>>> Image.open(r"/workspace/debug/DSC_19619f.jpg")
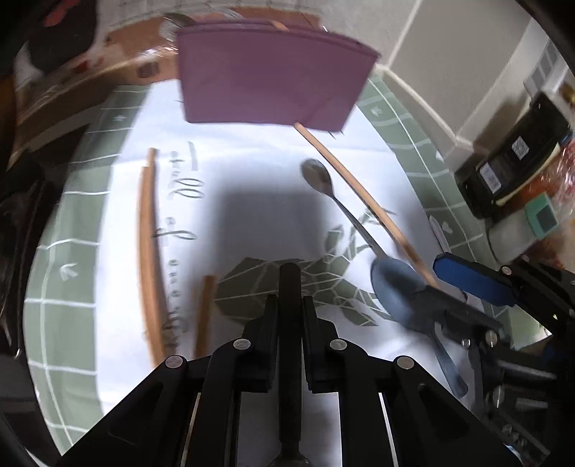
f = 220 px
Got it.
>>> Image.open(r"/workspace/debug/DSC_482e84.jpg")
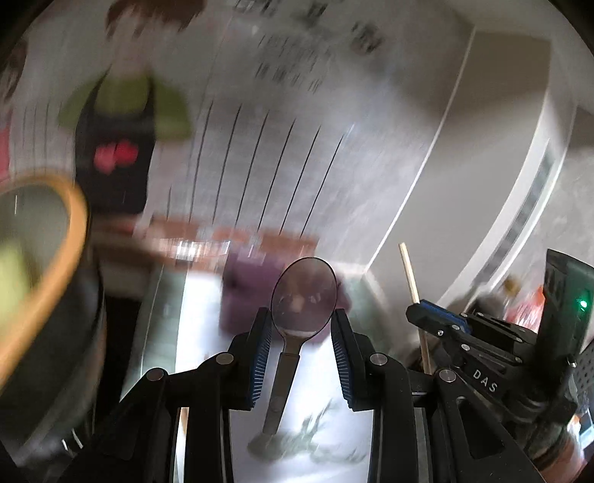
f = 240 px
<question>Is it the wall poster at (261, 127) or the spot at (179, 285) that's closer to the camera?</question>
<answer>The wall poster at (261, 127)</answer>
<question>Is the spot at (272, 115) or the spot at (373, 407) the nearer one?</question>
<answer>The spot at (373, 407)</answer>
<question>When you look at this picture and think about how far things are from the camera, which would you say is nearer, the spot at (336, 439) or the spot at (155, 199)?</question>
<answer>The spot at (336, 439)</answer>
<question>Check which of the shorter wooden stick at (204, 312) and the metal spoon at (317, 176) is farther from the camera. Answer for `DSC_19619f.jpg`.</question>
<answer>The metal spoon</answer>
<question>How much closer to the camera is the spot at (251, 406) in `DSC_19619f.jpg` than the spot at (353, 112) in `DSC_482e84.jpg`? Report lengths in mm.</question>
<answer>224 mm</answer>
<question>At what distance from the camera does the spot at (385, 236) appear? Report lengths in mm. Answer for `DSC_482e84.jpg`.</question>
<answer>489 mm</answer>
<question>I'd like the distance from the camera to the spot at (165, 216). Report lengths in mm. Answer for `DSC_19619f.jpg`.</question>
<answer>145 mm</answer>
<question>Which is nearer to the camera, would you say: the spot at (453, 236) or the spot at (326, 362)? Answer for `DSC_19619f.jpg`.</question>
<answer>The spot at (326, 362)</answer>
